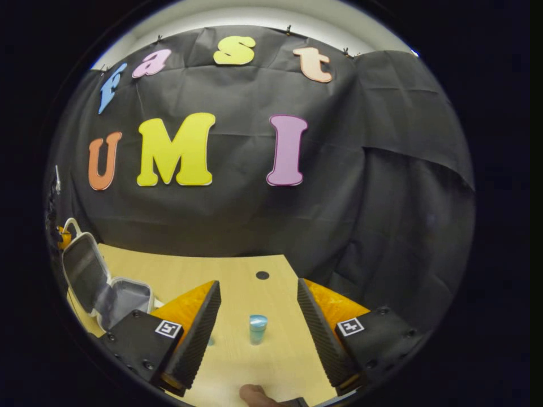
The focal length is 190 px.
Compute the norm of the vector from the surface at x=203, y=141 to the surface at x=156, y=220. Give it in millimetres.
~407 millimeters
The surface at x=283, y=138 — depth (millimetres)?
~696 millimeters
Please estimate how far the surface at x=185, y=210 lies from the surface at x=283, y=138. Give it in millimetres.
~497 millimeters
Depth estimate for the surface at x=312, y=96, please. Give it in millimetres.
~702 millimeters
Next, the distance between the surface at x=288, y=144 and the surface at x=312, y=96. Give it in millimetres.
~313 millimeters
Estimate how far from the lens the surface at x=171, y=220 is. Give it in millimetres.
~673 millimeters
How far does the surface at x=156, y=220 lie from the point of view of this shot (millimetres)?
~661 millimeters
